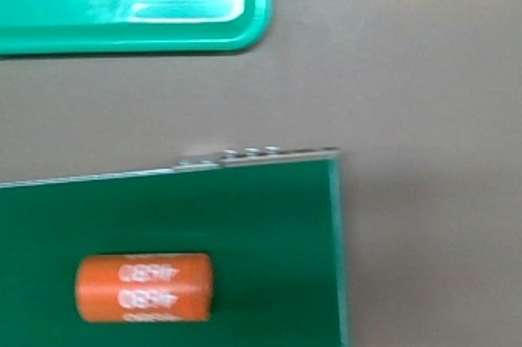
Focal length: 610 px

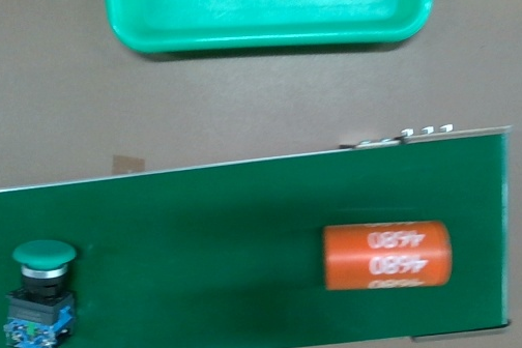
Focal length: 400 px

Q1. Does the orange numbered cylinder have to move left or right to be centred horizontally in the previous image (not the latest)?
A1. right

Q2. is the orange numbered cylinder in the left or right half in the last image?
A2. right

